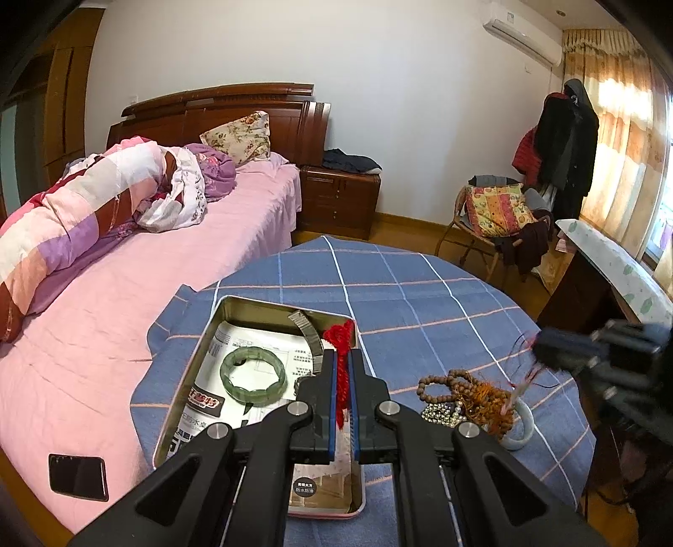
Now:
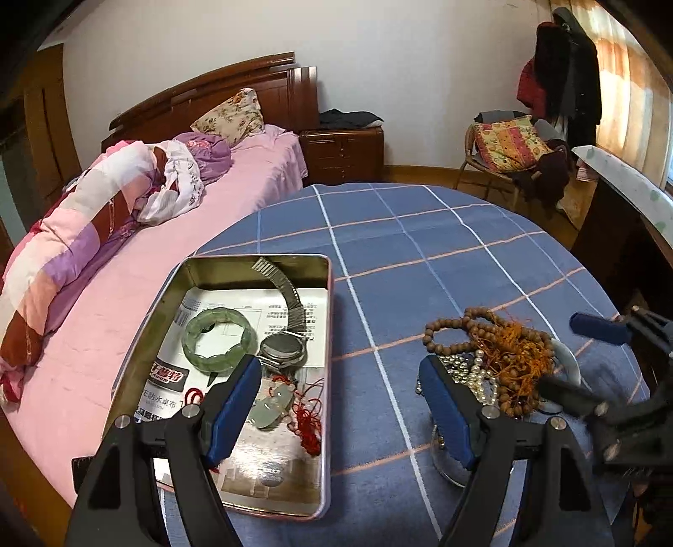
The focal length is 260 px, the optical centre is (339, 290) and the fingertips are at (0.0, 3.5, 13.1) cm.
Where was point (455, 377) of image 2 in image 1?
[442, 420]
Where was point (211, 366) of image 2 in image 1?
[251, 398]
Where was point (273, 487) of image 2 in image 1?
[307, 497]
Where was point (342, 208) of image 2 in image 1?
[353, 268]
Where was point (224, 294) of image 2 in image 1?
[252, 332]
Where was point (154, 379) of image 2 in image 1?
[191, 403]
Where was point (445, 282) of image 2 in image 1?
[435, 347]
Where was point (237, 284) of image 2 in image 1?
[264, 325]
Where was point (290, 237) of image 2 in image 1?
[309, 289]
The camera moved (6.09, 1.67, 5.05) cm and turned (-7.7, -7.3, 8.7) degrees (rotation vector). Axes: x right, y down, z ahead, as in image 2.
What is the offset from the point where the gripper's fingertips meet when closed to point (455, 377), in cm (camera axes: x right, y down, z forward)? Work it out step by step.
Match in image 1: (442, 420)
Lens distortion: too large to triangulate
Estimated depth: about 16.8 cm
Right of the camera: about 8.5 cm
Down from the camera: about 6.4 cm
From the fingertips = (right, down, depth) - fingertips = (8.5, 6.4, 16.8) - (0.0, 3.5, 13.1) = (8.5, 2.9, 3.7) cm
Between the fingers? no
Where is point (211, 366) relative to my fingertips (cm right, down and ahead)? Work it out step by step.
Match in image 1: (251, 398)
Lens distortion: too large to triangulate
Estimated depth: about 17.7 cm
Right of the camera: about -9.8 cm
Down from the camera: about 5.9 cm
From the fingertips = (right, down, depth) - fingertips = (-9.8, 5.9, 17.7) - (0.0, 3.5, 13.1) = (-9.8, 2.4, 4.6) cm
Between the fingers? no
